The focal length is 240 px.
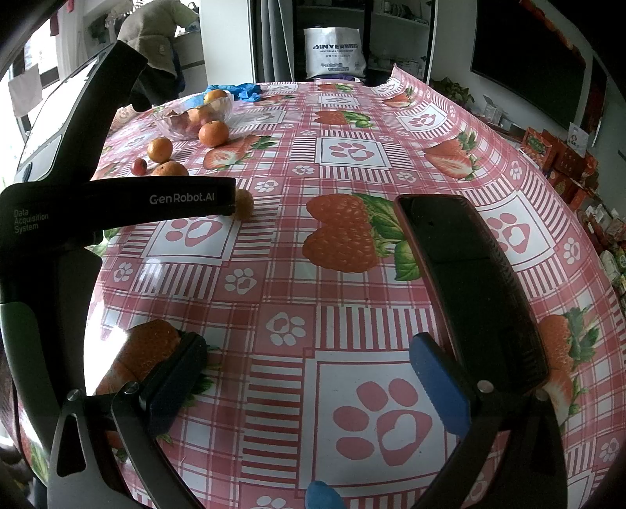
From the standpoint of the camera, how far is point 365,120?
30.7 centimetres

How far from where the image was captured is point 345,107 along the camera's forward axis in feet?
1.147

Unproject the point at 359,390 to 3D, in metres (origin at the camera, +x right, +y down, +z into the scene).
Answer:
(0.025, 0.058, 0.101)

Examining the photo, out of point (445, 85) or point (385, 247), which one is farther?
point (445, 85)

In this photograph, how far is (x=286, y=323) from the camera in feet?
0.401

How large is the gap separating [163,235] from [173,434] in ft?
0.466

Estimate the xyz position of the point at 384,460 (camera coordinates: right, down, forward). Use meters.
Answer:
(0.035, 0.087, 0.079)

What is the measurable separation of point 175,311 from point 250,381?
0.203 ft

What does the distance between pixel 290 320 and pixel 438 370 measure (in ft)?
0.251

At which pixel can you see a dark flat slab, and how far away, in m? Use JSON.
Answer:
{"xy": [473, 282], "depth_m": 0.123}

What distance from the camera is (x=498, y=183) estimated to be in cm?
17.0

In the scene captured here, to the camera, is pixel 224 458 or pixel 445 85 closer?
pixel 224 458

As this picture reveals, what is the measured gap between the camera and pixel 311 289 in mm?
135

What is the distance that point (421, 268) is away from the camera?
137 millimetres

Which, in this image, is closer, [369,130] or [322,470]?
[322,470]

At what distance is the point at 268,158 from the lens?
229mm

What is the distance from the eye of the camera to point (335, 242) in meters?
0.156

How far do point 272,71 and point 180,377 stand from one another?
1.380 metres
